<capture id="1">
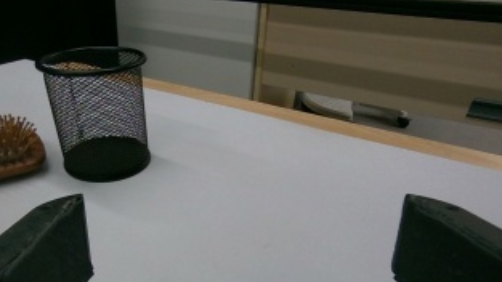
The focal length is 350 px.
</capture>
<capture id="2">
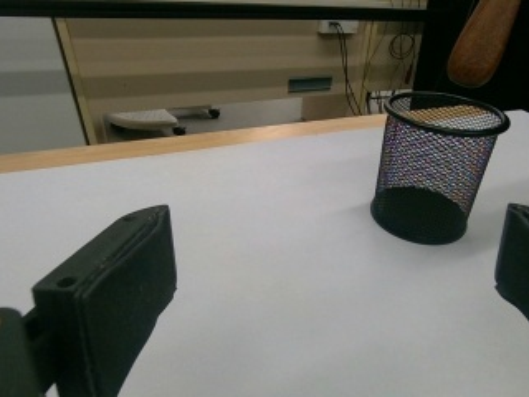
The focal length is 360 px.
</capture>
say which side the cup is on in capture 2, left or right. Right.
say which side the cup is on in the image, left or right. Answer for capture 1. Left.
